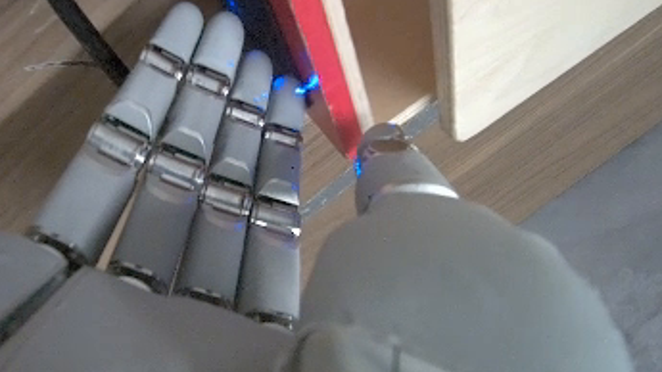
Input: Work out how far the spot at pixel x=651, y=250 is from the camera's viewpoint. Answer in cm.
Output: Close to 52 cm.
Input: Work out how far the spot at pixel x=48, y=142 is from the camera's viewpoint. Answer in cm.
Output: Close to 20 cm.
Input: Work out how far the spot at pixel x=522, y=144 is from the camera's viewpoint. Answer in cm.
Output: Close to 47 cm.
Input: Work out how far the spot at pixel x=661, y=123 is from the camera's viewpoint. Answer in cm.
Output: Close to 60 cm.
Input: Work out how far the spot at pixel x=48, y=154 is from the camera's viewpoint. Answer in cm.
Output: Close to 20 cm.
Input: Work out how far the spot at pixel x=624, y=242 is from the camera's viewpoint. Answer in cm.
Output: Close to 53 cm.
